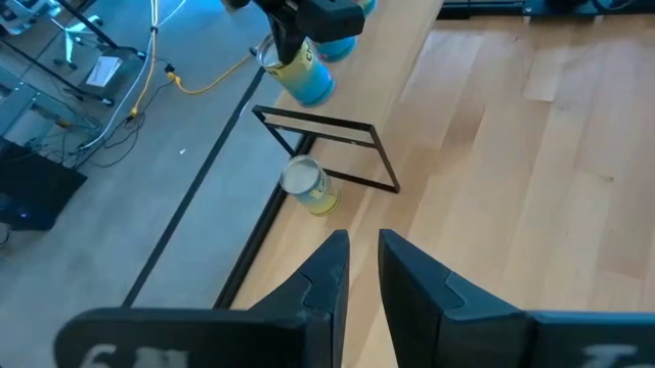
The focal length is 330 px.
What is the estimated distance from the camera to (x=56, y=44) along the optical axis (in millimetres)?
3335

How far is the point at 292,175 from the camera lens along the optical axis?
0.528 metres

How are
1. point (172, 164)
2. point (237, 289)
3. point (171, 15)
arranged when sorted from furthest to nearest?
point (171, 15) > point (172, 164) > point (237, 289)

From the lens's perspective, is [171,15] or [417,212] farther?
[171,15]

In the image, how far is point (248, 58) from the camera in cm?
232.3

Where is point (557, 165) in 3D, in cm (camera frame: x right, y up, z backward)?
(33.1, 3.2, -47.9)

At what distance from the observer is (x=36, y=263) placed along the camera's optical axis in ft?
7.067

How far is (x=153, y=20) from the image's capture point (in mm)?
3116

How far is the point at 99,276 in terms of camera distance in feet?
6.185

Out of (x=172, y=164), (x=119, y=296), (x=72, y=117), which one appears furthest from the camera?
(x=72, y=117)

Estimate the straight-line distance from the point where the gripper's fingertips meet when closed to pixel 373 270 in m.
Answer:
0.420

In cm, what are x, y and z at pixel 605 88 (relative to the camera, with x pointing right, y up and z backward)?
(42.2, 15.2, -50.2)

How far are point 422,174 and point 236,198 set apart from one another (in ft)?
4.506

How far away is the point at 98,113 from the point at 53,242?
3.704 ft

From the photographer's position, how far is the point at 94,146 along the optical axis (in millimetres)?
2531

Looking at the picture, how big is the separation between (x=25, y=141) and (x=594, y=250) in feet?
10.764

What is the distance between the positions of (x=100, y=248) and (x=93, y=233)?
162mm

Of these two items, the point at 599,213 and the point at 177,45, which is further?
the point at 177,45

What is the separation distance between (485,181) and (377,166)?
0.178m

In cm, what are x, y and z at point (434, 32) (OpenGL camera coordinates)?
(21.5, 32.0, -67.8)

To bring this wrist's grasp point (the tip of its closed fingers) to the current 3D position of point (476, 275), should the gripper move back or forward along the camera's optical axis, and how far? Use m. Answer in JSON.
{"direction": "forward", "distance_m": 0.346}

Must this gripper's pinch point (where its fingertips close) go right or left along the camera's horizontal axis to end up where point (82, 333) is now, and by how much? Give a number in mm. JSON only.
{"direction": "left", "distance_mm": 37}

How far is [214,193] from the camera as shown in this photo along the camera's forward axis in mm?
1839

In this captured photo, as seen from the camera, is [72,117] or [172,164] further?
[72,117]

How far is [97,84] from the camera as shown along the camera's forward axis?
2.666 m

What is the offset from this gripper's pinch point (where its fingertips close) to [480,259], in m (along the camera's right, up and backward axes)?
(0.201, -0.082, -0.353)

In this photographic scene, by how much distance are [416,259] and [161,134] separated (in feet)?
8.305
